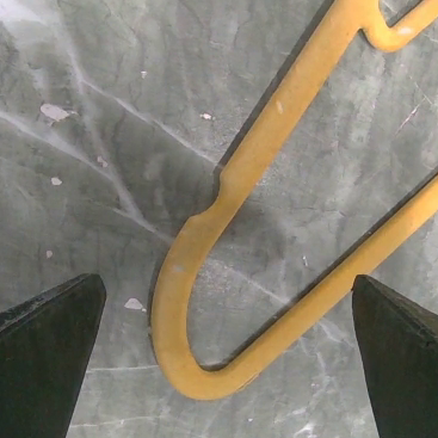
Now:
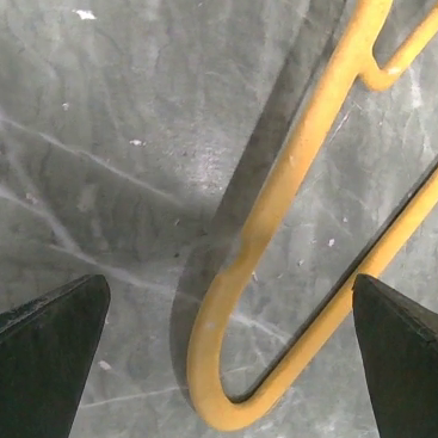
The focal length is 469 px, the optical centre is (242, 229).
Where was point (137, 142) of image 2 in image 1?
[207, 116]
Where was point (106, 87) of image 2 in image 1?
[184, 59]
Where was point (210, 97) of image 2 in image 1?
[283, 77]
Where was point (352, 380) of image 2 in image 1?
hidden
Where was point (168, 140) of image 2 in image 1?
[237, 117]
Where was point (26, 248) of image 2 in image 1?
[92, 210]
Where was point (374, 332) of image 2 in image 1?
on the gripper
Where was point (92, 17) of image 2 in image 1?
out of view
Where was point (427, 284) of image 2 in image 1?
out of view
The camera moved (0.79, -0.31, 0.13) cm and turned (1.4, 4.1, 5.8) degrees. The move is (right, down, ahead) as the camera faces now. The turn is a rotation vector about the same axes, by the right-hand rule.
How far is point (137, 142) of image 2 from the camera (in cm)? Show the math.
Match in image 1: (207, 116)
Lens distortion: small
Corrected for the turn = (207, 116) rotated by (-1.4, -4.1, -5.8) degrees = (163, 133)
Disparity in x = 163 - 137 = 26 px
Pixels from centre = 163 - 242 = -79 px
Depth = (focal length * move right - pixels from centre * move ahead) / disparity = (469 * 0.79 - (-79) * 0.13) / 26 = (370.51 - (-10.27)) / 26 = 380.78 / 26 = 14.6 cm
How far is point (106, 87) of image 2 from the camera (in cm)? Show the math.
Match in image 1: (184, 59)
Lens distortion: small
Corrected for the turn = (184, 59) rotated by (-1.4, -4.1, -5.8) degrees = (134, 78)
Disparity in x = 134 - 106 = 28 px
Pixels from centre = 134 - 242 = -108 px
Depth = (focal length * move right - pixels from centre * move ahead) / disparity = (469 * 0.79 - (-108) * 0.13) / 28 = (370.51 - (-14.04)) / 28 = 384.55 / 28 = 13.7 cm
